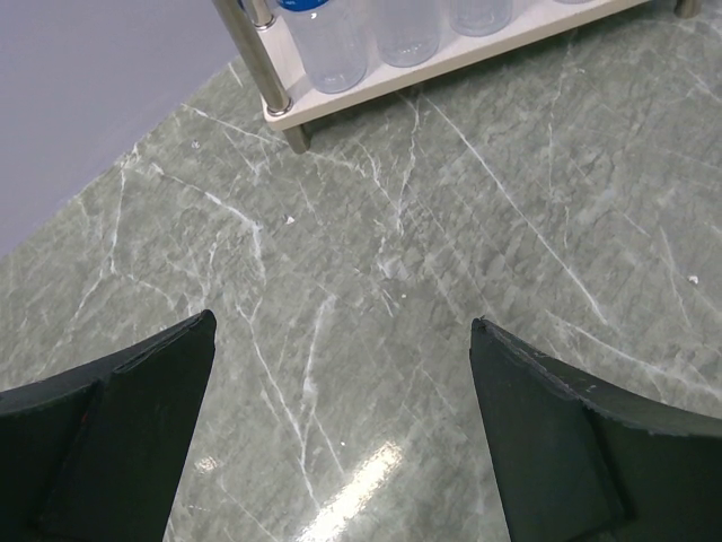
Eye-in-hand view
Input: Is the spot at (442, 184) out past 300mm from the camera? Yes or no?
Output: yes
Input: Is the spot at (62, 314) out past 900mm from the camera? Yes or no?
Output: no
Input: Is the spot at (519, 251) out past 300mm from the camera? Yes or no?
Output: yes
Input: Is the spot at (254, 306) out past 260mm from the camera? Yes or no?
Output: yes
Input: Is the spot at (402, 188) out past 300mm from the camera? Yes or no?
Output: yes
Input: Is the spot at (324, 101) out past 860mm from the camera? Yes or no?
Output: no
